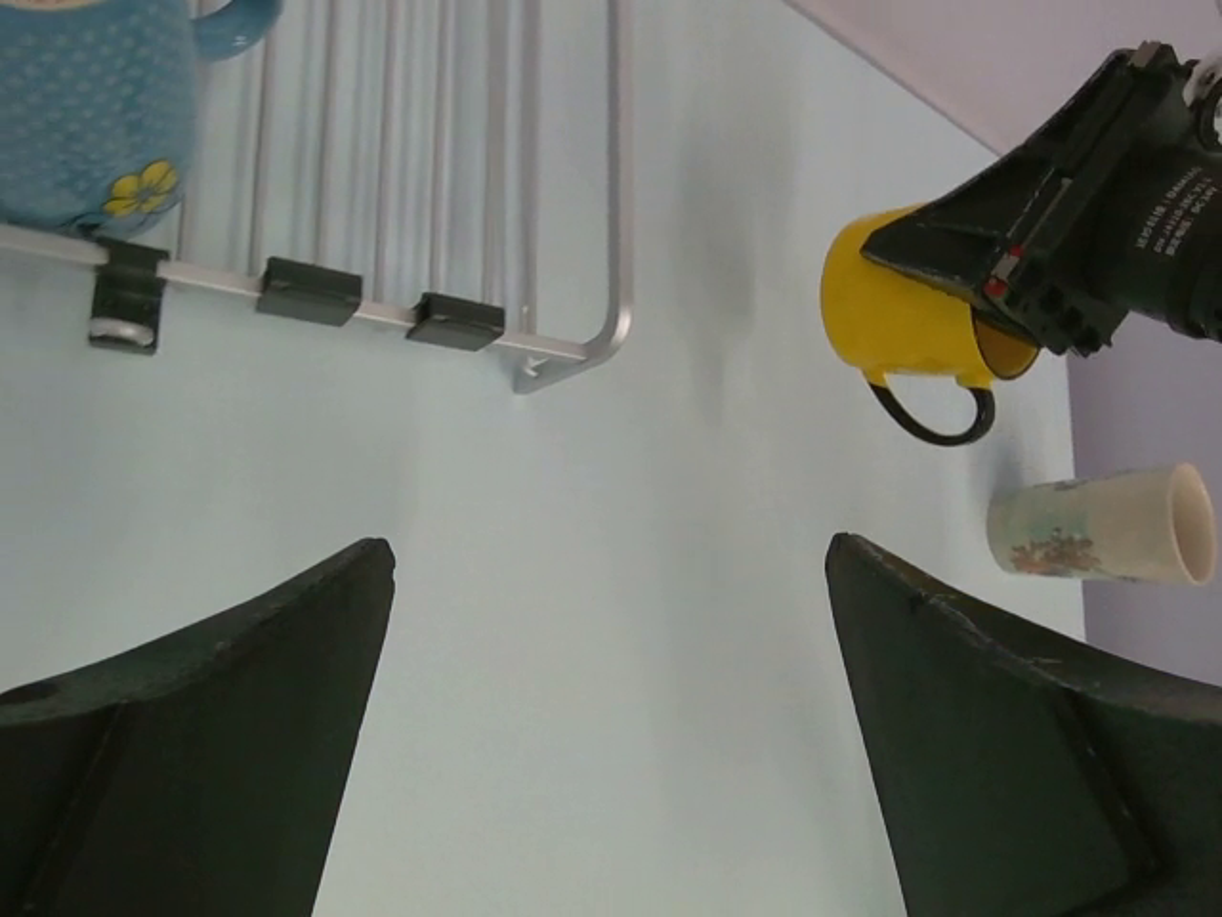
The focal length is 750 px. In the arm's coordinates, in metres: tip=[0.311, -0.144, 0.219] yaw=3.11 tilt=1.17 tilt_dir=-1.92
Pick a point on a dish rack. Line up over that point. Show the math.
Dish rack: at (371, 199)
Spot straight below the gripper: (323, 581)
Gap right in the picture ≈ 0.007 m
Gap up in the picture ≈ 0.176 m
Picture right, in the arm's axes = (cos(yaw), sin(yaw)) = (cos(3.11), sin(3.11)) = (-1.000, 0.032)
Picture up, in the arm's axes = (-sin(yaw), cos(yaw)) = (-0.032, -1.000)
Move = gap right × picture right + gap up × picture up = 0.007 × (-1.000, 0.032) + 0.176 × (-0.032, -1.000) = (-0.013, -0.176) m
Target = tip + move = (0.311, -0.144) + (-0.013, -0.176) = (0.298, -0.320) m
Length of the move = √((-0.013)² + (-0.176)²) = 0.176 m
Lined up already (within 0.02 m)? 0.176 ≥ 0.02, so no
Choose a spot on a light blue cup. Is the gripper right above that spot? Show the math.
Light blue cup: at (96, 71)
Spot straight below the gripper: (323, 581)
Gap right in the picture ≈ -0.096 m
Gap up in the picture ≈ 0.120 m
Picture right, in the arm's axes = (cos(yaw), sin(yaw)) = (cos(3.11), sin(3.11)) = (-1.000, 0.032)
Picture up, in the arm's axes = (-sin(yaw), cos(yaw)) = (-0.032, -1.000)
Move = gap right × picture right + gap up × picture up = -0.096 × (-1.000, 0.032) + 0.120 × (-0.032, -1.000) = (0.092, -0.123) m
Target = tip + move = (0.311, -0.144) + (0.092, -0.123) = (0.403, -0.267) m
Length of the move = √(0.092² + (-0.123)²) = 0.154 m
Lined up (within 0.02 m)? 0.154 ≥ 0.02, so no
